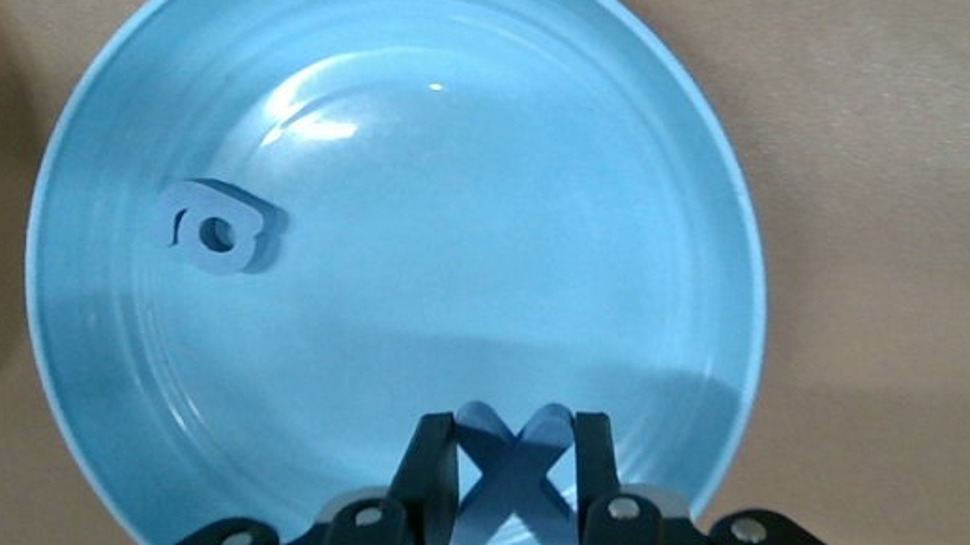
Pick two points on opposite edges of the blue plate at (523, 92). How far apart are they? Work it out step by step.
True size ≈ 19.5 cm
Edges: (28, 250), (749, 200)
Apparent size = √((749 - 28)² + (250 - 200)²) = 723 px
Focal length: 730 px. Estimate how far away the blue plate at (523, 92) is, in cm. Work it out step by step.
Depth = focal length × true size / apparent size = 730 × 19.5 / 723 = 19.7 cm
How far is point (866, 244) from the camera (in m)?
0.206
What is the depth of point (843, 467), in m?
0.213
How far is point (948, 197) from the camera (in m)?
0.203
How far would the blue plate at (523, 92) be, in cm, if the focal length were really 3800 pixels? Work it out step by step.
Depth = focal length × true size / apparent size = 3800 × 19.5 / 723 = 102.5 cm
